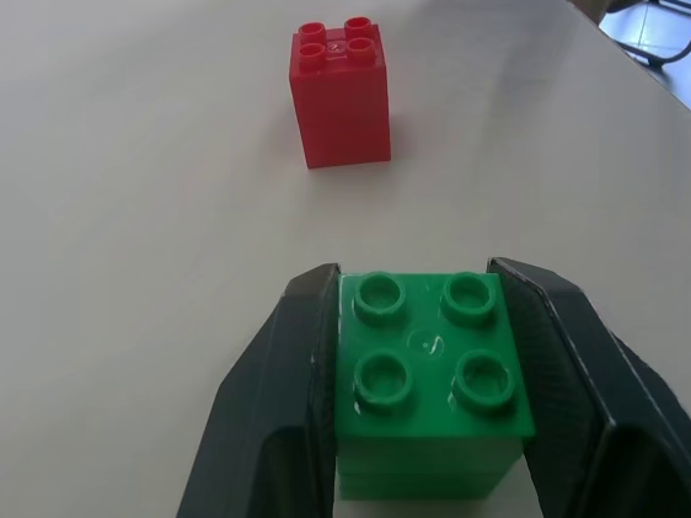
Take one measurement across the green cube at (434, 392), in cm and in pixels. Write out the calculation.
True size ≈ 4.4 cm
Opposite edges: (433, 275), (436, 499)
Size in pixels = √((436 − 433)² + (499 − 275)²) = 224 px
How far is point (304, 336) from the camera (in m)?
0.070
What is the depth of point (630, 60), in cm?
22.0
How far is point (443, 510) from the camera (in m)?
0.094
